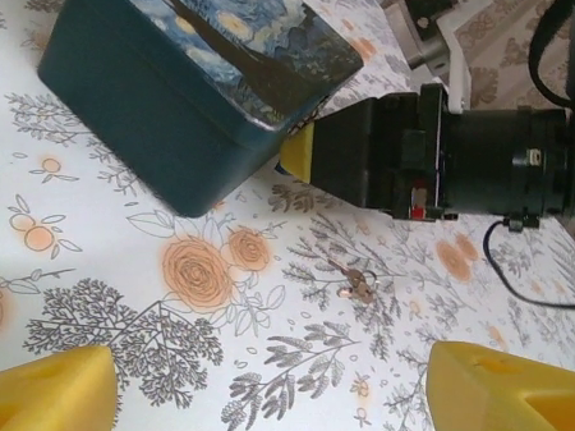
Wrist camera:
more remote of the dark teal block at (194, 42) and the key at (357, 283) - The key
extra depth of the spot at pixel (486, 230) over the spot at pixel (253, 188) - 0.204 m
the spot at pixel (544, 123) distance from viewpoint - 0.249 m
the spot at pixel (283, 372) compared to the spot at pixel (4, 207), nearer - The spot at pixel (4, 207)
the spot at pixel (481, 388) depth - 0.074 m
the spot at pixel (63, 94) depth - 0.259 m
